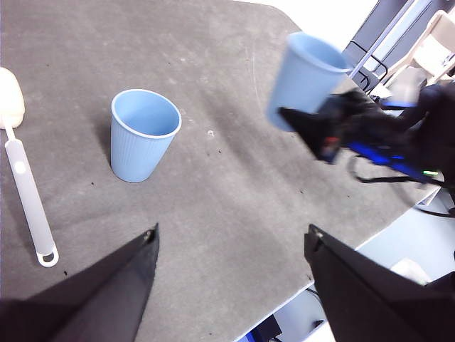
### In normalised coordinates running from -1 at the right edge to +1 at the left edge, is the cup at (x=146, y=122)'s horizontal coordinate negative or positive?
positive

### In a horizontally flipped copy of this photo, is the cup at (x=146, y=122) to the right or left of the brush handle at (x=38, y=226)?
left

### In a 180-degree rotated copy of this photo, is the gripper to the right of the brush handle at (x=38, y=226)?
no

